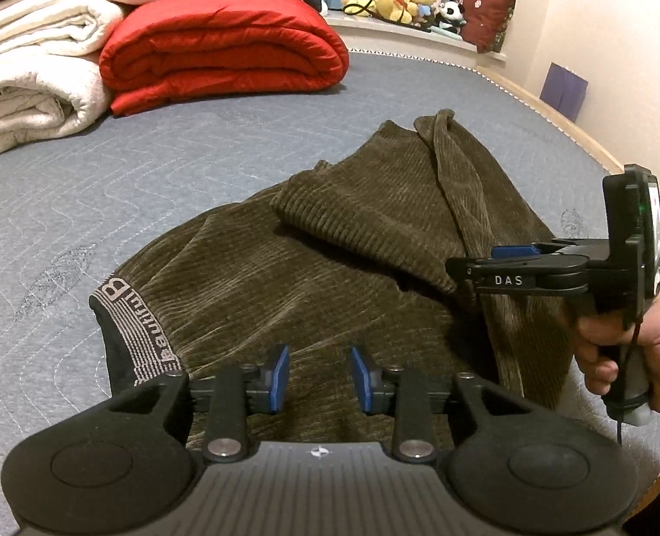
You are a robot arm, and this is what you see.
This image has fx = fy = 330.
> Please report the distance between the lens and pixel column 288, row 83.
about 0.679 meters
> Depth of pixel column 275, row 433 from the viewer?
about 0.208 meters
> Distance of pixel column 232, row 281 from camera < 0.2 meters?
no
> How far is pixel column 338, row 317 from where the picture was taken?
about 0.283 meters
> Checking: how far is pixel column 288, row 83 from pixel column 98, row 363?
about 0.696 meters
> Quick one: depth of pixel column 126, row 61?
about 0.497 meters
